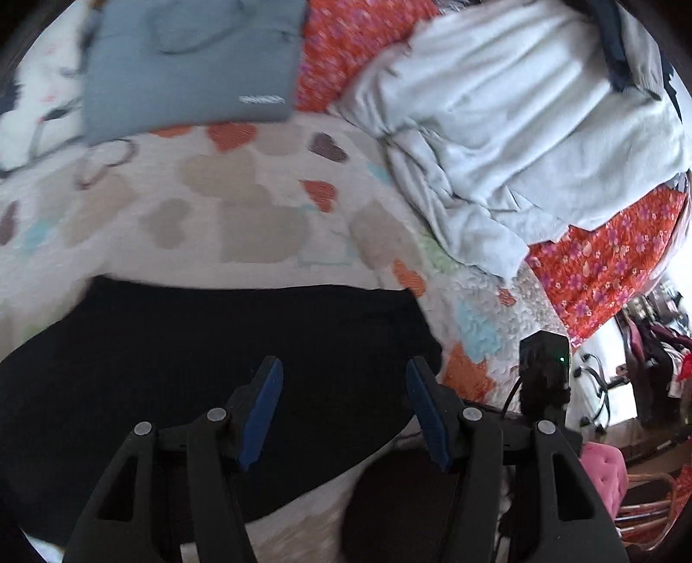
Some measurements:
**Estimate how far from the lens the surface at (272,283) is. Give it in centimeters. Digits only.**
25.7

**Estimate how far from the lens the surface at (450,291) is. Give it in centimeters. Digits only.**
35.5

**Estimate how far from the lens the surface at (380,292) is. Give it in centimeters. Digits only.**
29.5

**Estimate how far from the lens the surface at (394,246) is. Give it in centimeters. Digits only.**
35.7

**Estimate how far from the lens the surface at (300,254) is. Give it in centimeters. Digits only.**
28.8

**Estimate how far from the lens the surface at (558,234) is. Give it in centimeters. Digits only.**
36.6

**Please report the distance between the lens and the surface at (413,242). Give it in centimeters. Digits only.**
37.8

